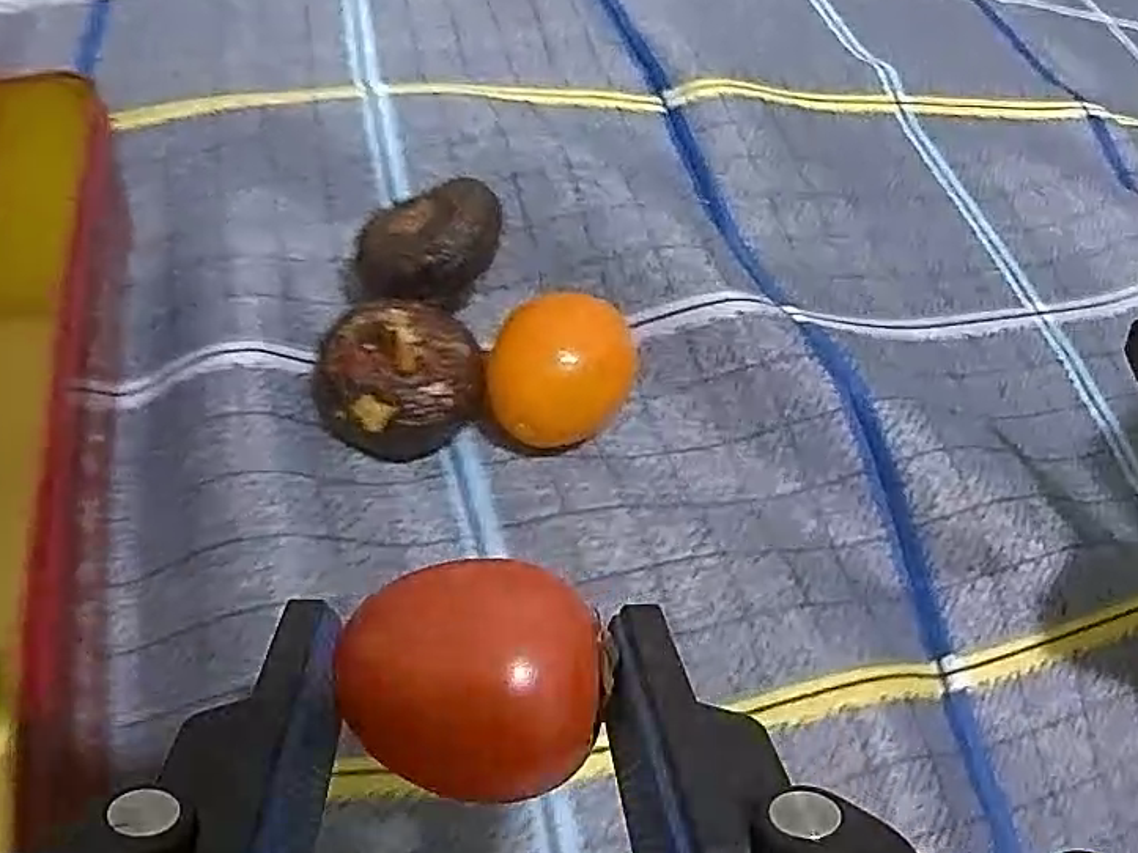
> Which side of the image centre has room free of the blue checked cloth at (860, 288), right or left?
Left.
> Subtracting the camera distance of the orange fruit at (559, 372) from that of the red tomato at (465, 679), is the result positive or negative?
Negative.
> Looking at a transparency of this image from the side where it reads correctly, is the blue checked cloth at (860, 288) to the left or right?
Right.
